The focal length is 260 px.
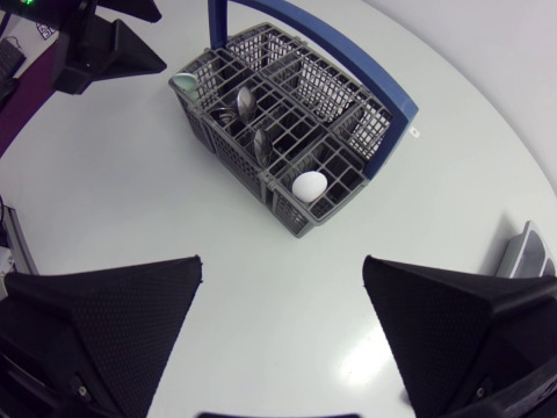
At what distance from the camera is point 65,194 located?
0.32 metres

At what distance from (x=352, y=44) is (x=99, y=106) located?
0.43m

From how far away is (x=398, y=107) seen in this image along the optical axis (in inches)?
5.64

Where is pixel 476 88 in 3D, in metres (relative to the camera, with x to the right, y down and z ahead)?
(0.451, -0.268, 0.429)

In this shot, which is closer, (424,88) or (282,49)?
(282,49)

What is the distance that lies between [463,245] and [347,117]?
0.29m

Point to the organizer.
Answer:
(528, 250)

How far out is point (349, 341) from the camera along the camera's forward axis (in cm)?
30.1

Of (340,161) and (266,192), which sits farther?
(266,192)

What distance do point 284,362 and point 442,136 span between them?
1.418 feet

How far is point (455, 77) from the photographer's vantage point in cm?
42.8

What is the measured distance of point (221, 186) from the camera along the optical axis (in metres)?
0.34

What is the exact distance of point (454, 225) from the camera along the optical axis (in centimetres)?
34.5

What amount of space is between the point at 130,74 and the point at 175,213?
0.666 feet

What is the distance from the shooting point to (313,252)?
32.6 centimetres

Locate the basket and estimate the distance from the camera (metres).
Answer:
(283, 116), 0.235 metres

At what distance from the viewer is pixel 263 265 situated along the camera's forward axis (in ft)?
1.05

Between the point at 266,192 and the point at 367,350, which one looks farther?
the point at 367,350

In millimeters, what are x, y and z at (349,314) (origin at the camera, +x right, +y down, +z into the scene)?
(90, 135, 310)
